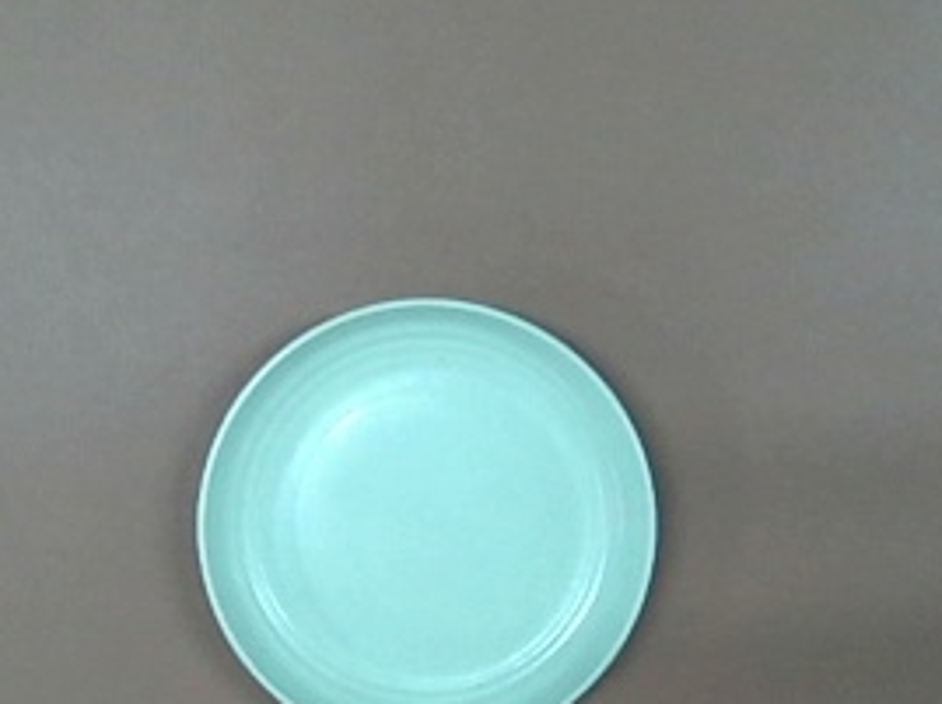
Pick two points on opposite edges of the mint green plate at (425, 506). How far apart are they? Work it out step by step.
Physical size ≈ 19.9 cm
Opposite edges: (201, 527), (656, 527)
Apparent size = 656 - 201 = 455 px
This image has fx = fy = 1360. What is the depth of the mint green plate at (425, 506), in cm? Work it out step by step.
Distance = focal length * physical size / apparent size = 1360 * 19.9 / 455 = 59.5 cm
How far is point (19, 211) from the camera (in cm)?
59.8
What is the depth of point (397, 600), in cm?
61.7
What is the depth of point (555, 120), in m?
0.592
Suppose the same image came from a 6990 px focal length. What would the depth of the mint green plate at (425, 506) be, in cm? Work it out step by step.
Distance = focal length * physical size / apparent size = 6990 * 19.9 / 455 = 305.7 cm
